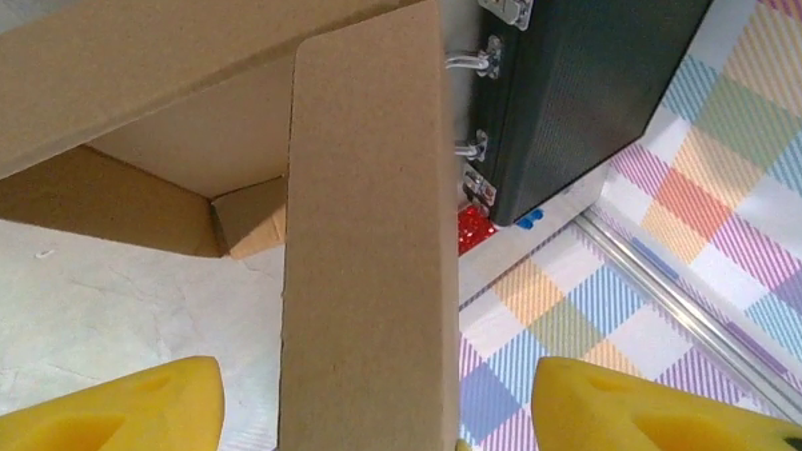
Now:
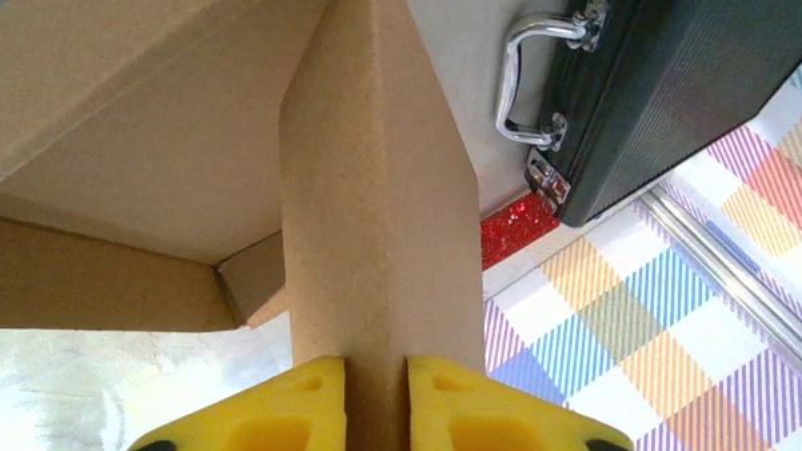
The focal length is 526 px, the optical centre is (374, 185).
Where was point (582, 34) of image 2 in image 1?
[486, 65]
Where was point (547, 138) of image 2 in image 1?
[474, 149]
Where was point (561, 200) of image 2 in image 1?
[491, 203]
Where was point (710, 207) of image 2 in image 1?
[633, 225]
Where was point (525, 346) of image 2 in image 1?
[482, 360]
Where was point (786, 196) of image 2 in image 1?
[686, 207]
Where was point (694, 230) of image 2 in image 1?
[622, 246]
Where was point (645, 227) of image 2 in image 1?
[582, 247]
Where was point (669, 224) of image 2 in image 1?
[601, 243]
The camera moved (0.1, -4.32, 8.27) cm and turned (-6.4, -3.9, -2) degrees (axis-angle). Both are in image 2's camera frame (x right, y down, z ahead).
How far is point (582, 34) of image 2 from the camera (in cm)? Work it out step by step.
Same point in image 1: (486, 65)
Lens distortion: small
Without the rotation = (486, 65) rotated by (6.4, 3.9, 2) degrees = (534, 3)
Disparity in x = 534 - 582 = -48 px
Pixels from centre = 534 - 374 = 160 px
Depth = (focal length · move right - pixels from centre · move ahead) / disparity = (526 · 0.1 - 160 · 8.27) / (-48) = (52.6 - 1323.2) / (-48) = -1270.6 / (-48) = 26.5 cm
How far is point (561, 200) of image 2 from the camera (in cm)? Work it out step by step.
Same point in image 1: (491, 203)
Lens distortion: small
Without the rotation = (491, 203) rotated by (6.4, 3.9, 2) degrees = (530, 149)
Disparity in y = 149 - 200 = -51 px
Pixels from centre = 149 - 185 = -36 px
Depth = (focal length · move down - pixels from centre · move ahead) / disparity = (526 · (-4.32) - (-36) · 8.27) / (-51) = (-2272.32 - (-297.72)) / (-51) = -1974.6 / (-51) = 38.7 cm
